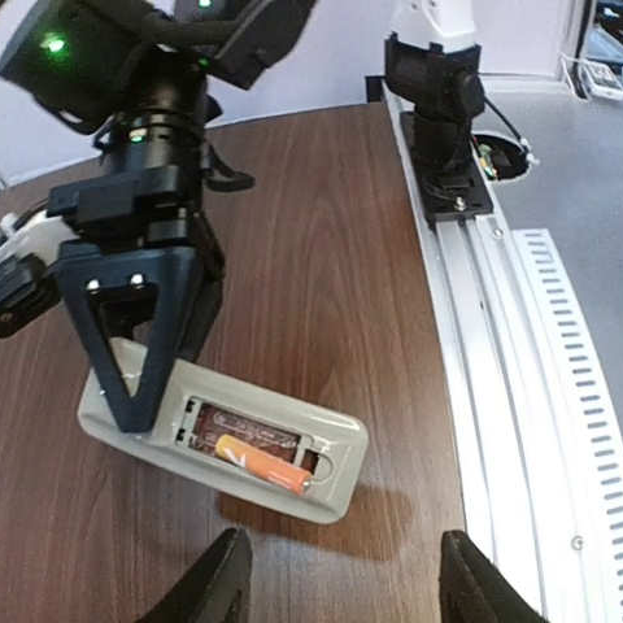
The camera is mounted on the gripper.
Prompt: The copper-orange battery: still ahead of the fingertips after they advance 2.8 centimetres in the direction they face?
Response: yep

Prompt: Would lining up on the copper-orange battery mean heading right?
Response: nope

